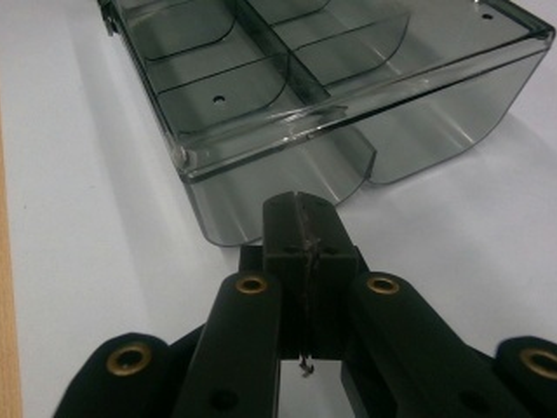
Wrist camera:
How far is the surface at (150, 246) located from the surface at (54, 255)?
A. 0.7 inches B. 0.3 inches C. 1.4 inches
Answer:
C. 1.4 inches
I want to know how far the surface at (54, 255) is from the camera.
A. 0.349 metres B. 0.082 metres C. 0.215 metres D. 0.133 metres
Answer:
D. 0.133 metres
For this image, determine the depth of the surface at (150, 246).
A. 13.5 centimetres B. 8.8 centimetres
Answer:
A. 13.5 centimetres
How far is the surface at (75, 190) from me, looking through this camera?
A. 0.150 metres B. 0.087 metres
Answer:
A. 0.150 metres
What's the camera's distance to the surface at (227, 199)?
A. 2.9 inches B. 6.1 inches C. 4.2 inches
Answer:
C. 4.2 inches
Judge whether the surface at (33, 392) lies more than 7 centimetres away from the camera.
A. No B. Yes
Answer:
B. Yes
